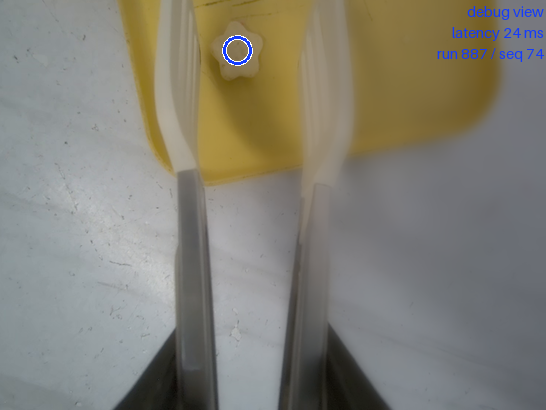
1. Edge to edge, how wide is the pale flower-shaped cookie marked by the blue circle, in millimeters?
30 mm
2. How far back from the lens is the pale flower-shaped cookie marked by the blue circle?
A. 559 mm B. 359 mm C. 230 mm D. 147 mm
D
